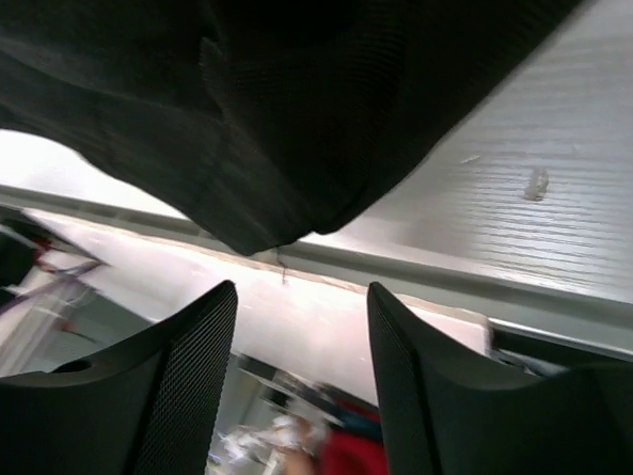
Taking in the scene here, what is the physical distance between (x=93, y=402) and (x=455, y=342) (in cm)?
7.1

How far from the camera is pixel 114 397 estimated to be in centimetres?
6.1

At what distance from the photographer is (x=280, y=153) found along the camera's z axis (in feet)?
0.378

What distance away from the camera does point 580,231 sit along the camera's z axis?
11.3cm

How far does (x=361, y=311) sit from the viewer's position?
24.3cm

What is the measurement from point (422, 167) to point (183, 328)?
2.99 inches

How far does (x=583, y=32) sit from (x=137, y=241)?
0.307 m

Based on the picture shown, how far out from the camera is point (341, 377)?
54.3 cm

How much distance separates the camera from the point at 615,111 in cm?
7.9

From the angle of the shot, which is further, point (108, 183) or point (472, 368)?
point (108, 183)

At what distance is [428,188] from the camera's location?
125mm

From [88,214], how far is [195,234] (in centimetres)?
12.3

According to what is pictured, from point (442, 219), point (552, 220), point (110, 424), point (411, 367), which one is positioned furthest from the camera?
point (442, 219)

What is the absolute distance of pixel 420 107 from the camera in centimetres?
9.1

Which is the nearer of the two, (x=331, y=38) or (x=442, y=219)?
(x=331, y=38)

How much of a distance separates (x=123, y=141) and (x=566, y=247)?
16.3 centimetres

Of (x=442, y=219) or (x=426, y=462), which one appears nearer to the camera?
(x=426, y=462)

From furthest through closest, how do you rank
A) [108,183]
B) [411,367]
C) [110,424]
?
[108,183]
[411,367]
[110,424]

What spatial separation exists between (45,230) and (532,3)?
482mm

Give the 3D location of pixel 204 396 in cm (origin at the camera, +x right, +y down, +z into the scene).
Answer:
(-2.9, 4.2, 10.8)

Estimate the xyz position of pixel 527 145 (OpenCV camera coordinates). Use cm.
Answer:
(4.9, -2.1, 9.5)

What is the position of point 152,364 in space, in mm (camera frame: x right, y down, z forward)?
(-30, 24, 77)

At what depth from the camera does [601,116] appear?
8.2 centimetres
